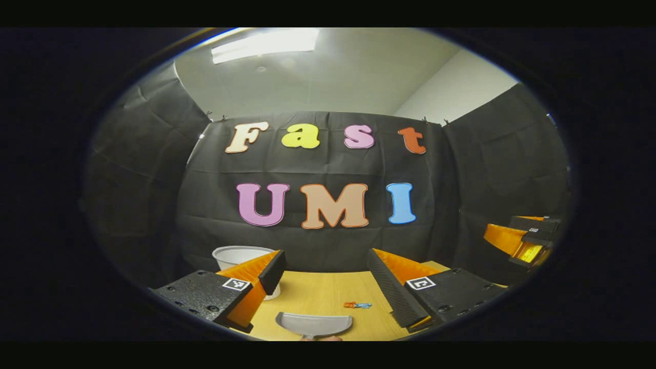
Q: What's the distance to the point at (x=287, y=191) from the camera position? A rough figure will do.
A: 61 centimetres.
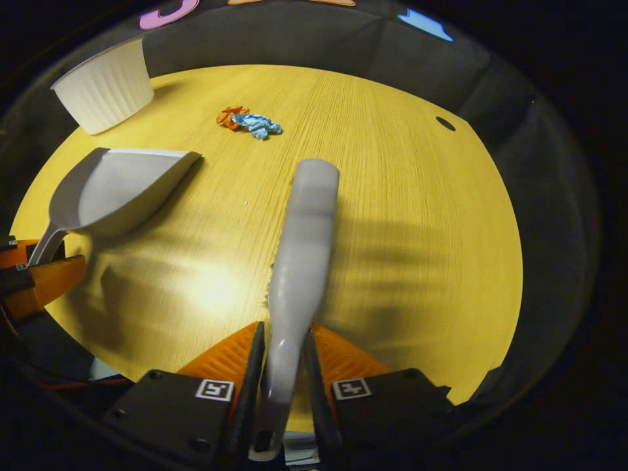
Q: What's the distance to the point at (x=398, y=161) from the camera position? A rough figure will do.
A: 24 centimetres.
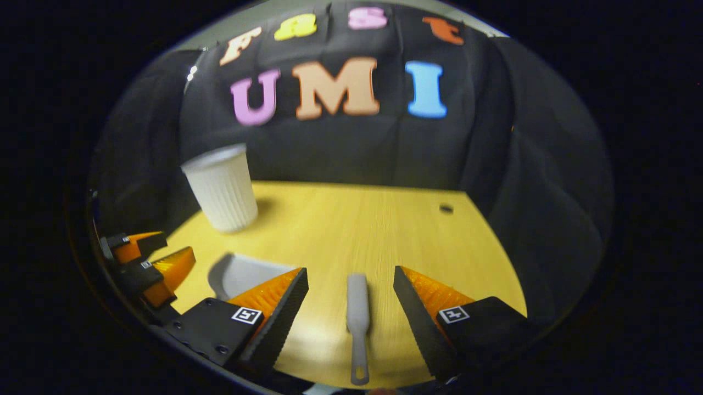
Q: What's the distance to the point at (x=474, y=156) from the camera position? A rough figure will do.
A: 53 centimetres.
